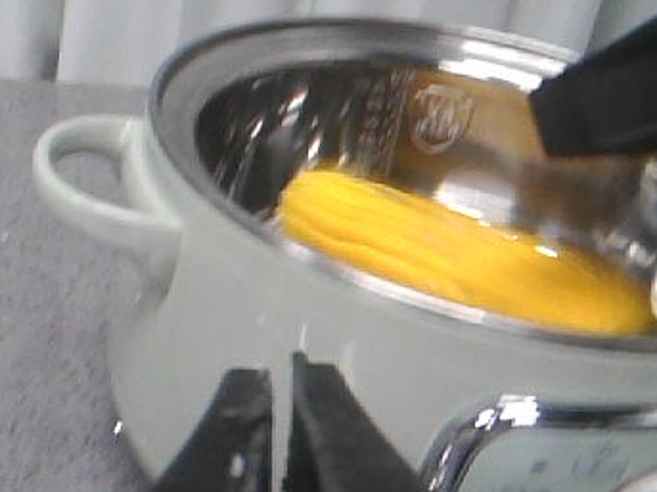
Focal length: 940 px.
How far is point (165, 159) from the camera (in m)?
0.292
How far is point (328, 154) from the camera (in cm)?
42.8
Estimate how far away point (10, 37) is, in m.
0.646
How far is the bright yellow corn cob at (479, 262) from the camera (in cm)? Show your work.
Actual size ≈ 15.7 cm
Opposite edges: (281, 197), (655, 321)
Size in the image = √((655 - 281)² + (321 - 197)²) = 394 px
Distance = focal length · actual size / size in the image = 940 · 15.7 / 394 = 37.5 cm
